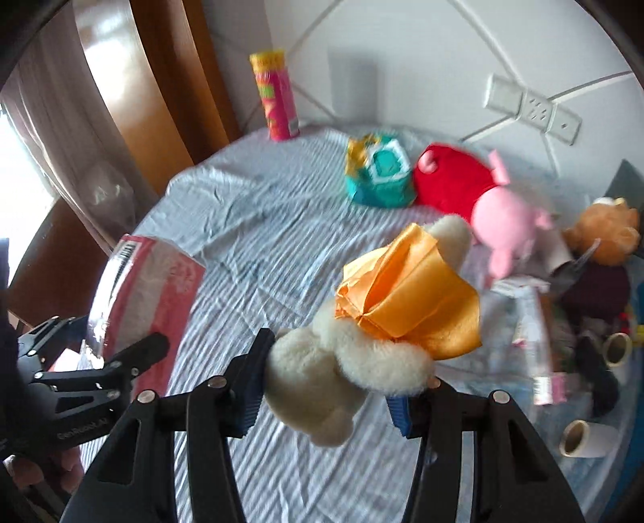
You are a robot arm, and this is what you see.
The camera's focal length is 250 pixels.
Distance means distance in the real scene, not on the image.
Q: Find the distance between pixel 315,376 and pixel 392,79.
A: About 0.565 metres
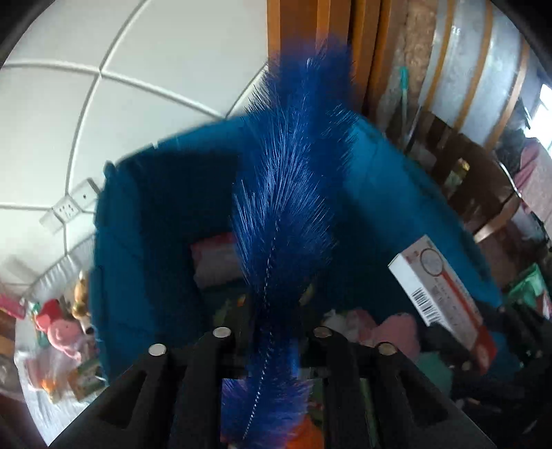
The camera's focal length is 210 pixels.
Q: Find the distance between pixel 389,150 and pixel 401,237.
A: About 0.124 metres
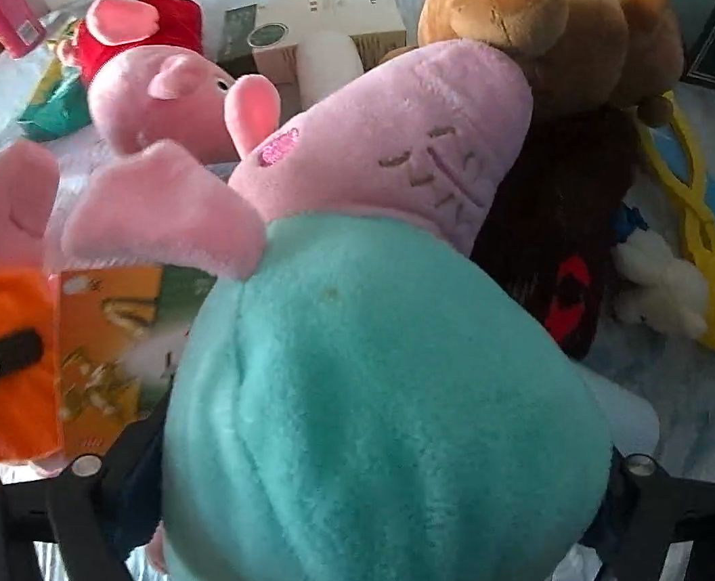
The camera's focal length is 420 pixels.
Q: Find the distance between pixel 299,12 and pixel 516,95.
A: About 0.227 metres
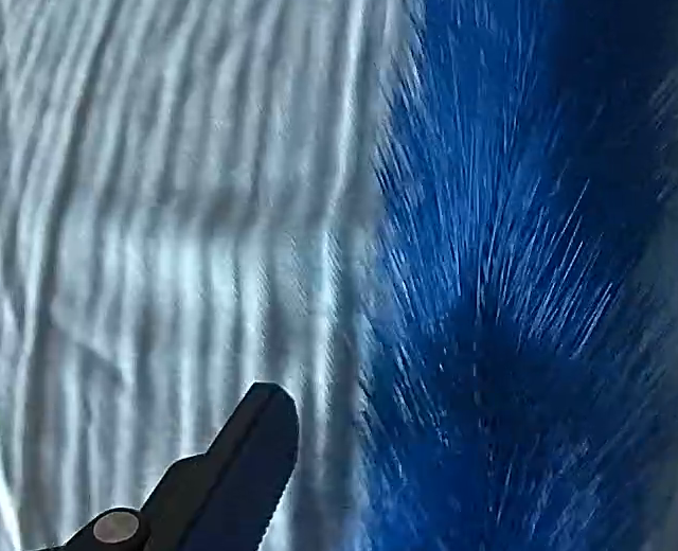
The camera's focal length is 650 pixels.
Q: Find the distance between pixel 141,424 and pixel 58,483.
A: About 0.032 metres
